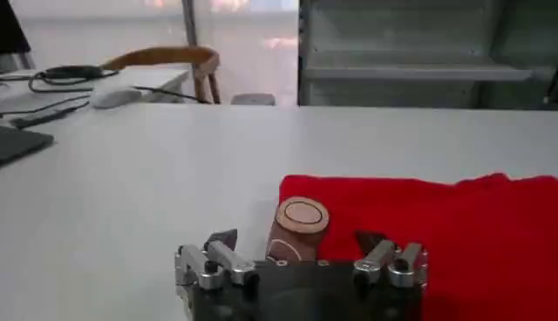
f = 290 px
Q: between pixel 524,121 and pixel 317,36 which is further from camera
A: pixel 317,36
Q: How far from the camera would you say pixel 381,109 is in cm? No need to be exact.
A: 56
Q: How far from the camera would you say pixel 319,46 is in cm? No need to be exact.
A: 151
Q: I'd like the distance from the camera to pixel 319,185. (in cm) No need to be exact.
A: 31
Q: What's the depth to pixel 450,234 in cm? No need to be exact.
A: 25
Q: Give me the range from the camera to pixel 91,221. (in cm) No need to be exact.
A: 28
Q: Distance from pixel 524,121 to pixel 91,221 in cm? No need to be exact.
A: 67
